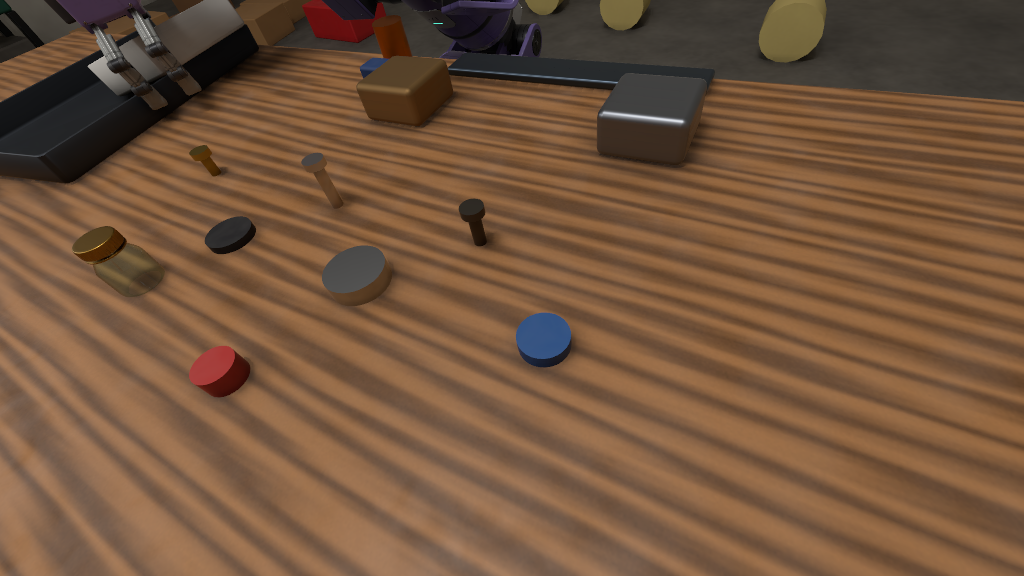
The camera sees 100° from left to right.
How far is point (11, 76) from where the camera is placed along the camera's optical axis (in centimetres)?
94.5

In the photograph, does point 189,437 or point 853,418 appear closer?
point 853,418

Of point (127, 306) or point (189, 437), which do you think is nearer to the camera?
point (189, 437)

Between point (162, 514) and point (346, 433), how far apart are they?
0.12 m

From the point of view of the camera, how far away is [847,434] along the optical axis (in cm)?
25.5

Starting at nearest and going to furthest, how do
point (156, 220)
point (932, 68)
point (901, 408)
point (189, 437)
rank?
point (901, 408), point (189, 437), point (156, 220), point (932, 68)

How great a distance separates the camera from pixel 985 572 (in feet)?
0.68

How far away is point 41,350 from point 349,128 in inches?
15.30

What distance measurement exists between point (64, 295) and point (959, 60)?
119.44 inches

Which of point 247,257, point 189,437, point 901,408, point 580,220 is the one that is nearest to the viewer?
point 901,408

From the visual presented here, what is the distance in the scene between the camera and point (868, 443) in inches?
9.84

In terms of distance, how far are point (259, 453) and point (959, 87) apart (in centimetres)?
269.9

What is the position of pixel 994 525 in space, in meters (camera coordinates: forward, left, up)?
(0.218, -0.243, -0.119)

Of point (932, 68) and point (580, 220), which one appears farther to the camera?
point (932, 68)

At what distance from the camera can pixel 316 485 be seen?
279mm

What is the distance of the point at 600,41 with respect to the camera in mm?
2569

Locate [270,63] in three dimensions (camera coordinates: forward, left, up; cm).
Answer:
(77.7, 43.2, 40.2)

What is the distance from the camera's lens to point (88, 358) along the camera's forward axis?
378 mm

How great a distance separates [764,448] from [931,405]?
104mm

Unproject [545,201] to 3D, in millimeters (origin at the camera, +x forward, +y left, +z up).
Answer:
(428, -33, 85)

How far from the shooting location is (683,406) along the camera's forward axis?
0.914ft

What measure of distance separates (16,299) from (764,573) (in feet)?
2.25

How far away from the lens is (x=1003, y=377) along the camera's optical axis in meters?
0.26
